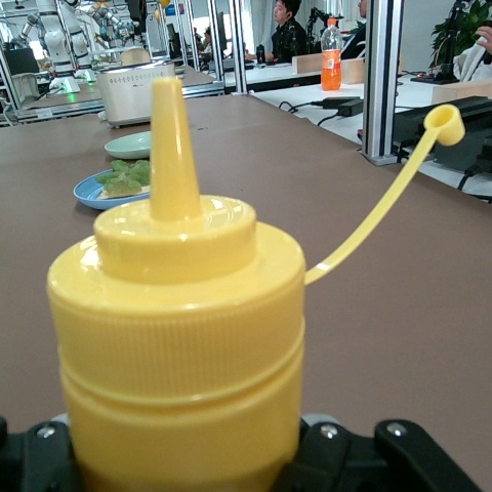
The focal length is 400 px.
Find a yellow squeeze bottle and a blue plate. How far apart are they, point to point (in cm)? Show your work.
Yellow squeeze bottle: pixel (177, 302), depth ≈ 6.8 cm
Blue plate: pixel (86, 192), depth ≈ 67.4 cm
Offset across the image ≈ 26.3 cm
Depth offset = 67.4 - 6.8 = 60.6 cm
Straight-line distance = √(offset across the image² + depth offset²) = √(26.3² + 60.6²) = 66.1 cm
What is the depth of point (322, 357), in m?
0.30
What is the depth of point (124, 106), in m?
1.27
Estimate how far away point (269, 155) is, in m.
0.82
